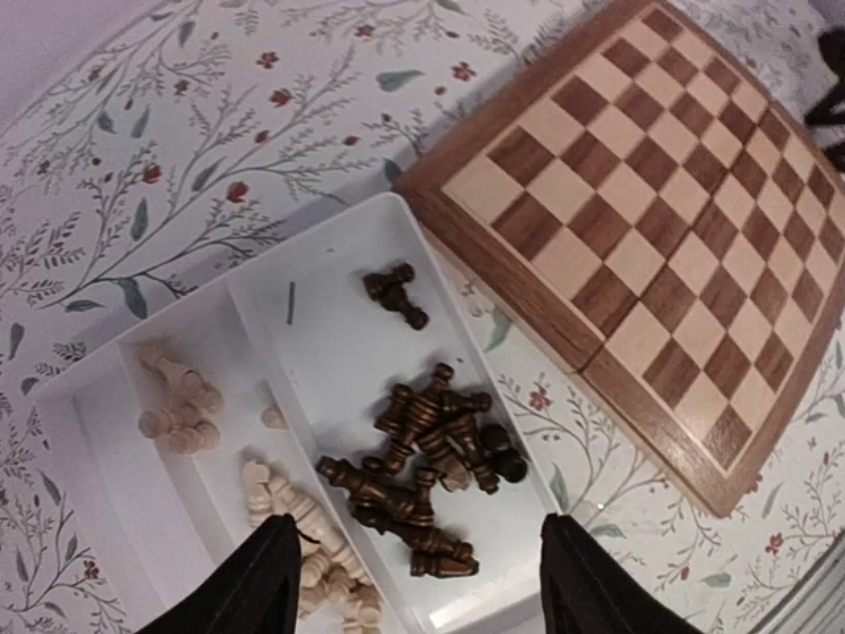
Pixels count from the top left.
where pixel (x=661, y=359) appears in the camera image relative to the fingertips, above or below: Above.
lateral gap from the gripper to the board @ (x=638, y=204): Right 128 mm.
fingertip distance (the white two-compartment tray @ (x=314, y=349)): 171 mm.
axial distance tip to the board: 181 mm.
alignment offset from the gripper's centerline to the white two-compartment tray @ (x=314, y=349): Left 60 mm, down 41 mm.
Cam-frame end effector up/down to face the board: Up.
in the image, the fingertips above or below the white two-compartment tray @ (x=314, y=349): Below.
